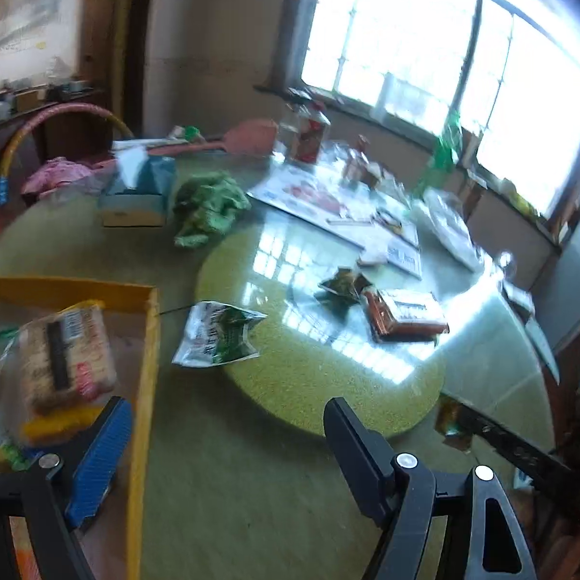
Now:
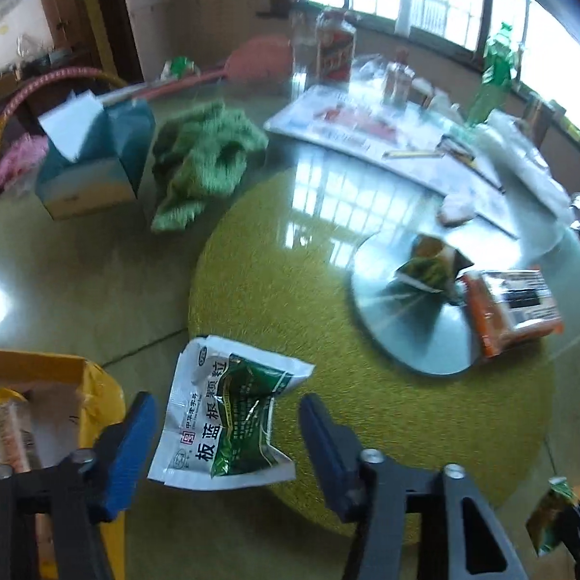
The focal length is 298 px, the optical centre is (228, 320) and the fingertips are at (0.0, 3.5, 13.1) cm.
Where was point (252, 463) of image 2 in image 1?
[235, 356]
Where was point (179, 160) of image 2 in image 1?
[196, 206]
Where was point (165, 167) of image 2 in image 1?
[186, 209]
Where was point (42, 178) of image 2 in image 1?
[104, 194]
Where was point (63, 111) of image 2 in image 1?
[126, 153]
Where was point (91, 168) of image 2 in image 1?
[139, 198]
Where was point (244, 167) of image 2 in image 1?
[233, 218]
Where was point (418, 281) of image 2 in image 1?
[332, 289]
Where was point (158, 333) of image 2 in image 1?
[169, 307]
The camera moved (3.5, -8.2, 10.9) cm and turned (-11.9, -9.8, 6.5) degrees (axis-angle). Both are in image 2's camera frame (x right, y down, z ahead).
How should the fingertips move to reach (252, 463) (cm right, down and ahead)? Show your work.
In image 1: (235, 356)
Lens distortion: significant, but it mostly cancels in the depth
With the camera's turn undone = (235, 356) rotated by (11.9, 9.8, -6.5) degrees = (287, 290)
Shift in y = 290 - 463 = -173 px
Pixels from centre = 290 - 320 = -30 px
Depth = (focal length * move down - pixels from centre * move ahead) / shift = (298 * (-8.2) - (-30) * 10.9) / (-173) = (-2443.6 - (-327)) / (-173) = -2116.6 / (-173) = 12.2 cm
Right of the camera ≈ 1.1 cm
Down from the camera ≈ 6.4 cm
From the fingertips = (right, down, depth) - fingertips = (1.1, 6.4, 12.2) - (0.0, 3.5, 13.1) = (1.1, 2.9, -0.9) cm
Would the fingertips close on that exact spot? no
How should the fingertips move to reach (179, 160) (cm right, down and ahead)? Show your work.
In image 1: (196, 206)
Lens distortion: significant, but it mostly cancels in the depth
With the camera's turn undone = (196, 206) rotated by (11.9, 9.8, -6.5) degrees = (229, 131)
Shift in x = 229 - 179 = 50 px
Pixels from centre = 229 - 228 = 1 px
Depth = (focal length * move right - pixels from centre * move ahead) / shift = (298 * 3.5 - 1 * 10.9) / 50 = (1043 - 10.9) / 50 = 1032.1 / 50 = 20.6 cm
Right of the camera ≈ -3.8 cm
Down from the camera ≈ -12.4 cm
From the fingertips = (right, down, depth) - fingertips = (-3.8, -12.4, 20.6) - (0.0, 3.5, 13.1) = (-3.8, -15.9, 7.5) cm
Would the fingertips close on that exact spot? no
